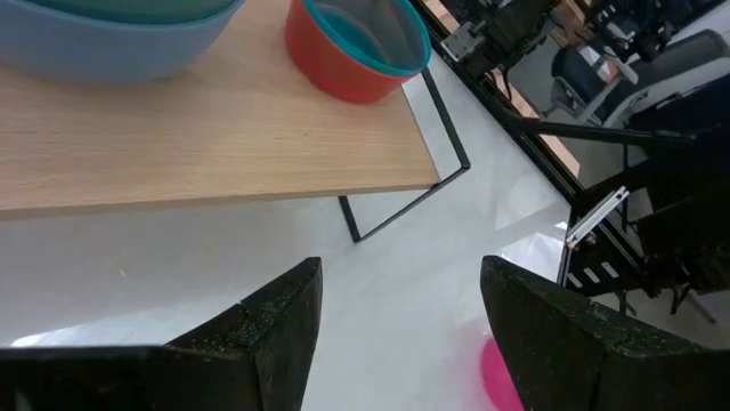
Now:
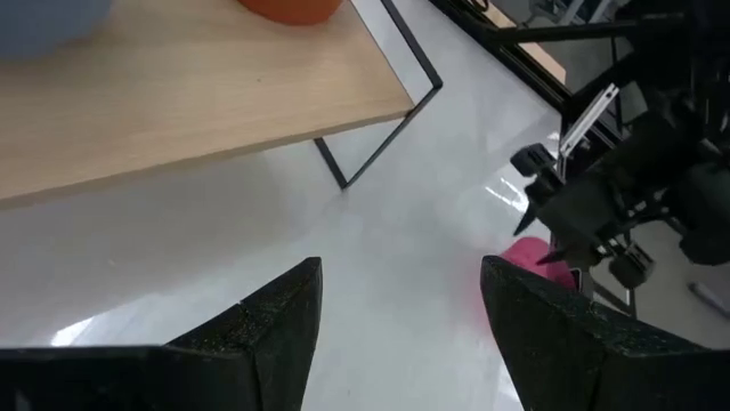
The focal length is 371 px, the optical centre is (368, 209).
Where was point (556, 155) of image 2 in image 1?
[561, 245]
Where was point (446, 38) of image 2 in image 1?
[473, 117]
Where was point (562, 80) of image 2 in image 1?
[576, 173]
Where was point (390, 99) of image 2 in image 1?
[419, 172]
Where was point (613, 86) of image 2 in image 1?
[623, 188]
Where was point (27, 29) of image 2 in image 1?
[133, 70]
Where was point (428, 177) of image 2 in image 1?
[437, 245]
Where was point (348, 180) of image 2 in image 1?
[362, 236]
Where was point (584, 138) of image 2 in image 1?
[591, 233]
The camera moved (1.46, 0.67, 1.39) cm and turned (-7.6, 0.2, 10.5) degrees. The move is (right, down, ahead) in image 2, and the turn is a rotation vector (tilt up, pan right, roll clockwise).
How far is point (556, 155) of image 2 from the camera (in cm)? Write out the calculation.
Match in image 1: (561, 245)
Lens distortion: small
Without the rotation = (561, 245) rotated by (7.6, -0.2, -10.5) degrees = (559, 160)
Parallax in y = 160 − 155 = 5 px, too small to triangulate
Depth ≈ 70.8 cm
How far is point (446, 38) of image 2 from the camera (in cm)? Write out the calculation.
Match in image 1: (473, 117)
Lens distortion: small
Without the rotation = (473, 117) rotated by (7.6, -0.2, -10.5) degrees = (452, 44)
Parallax in x = 452 − 446 = 6 px, too small to triangulate
Depth ≈ 67.3 cm
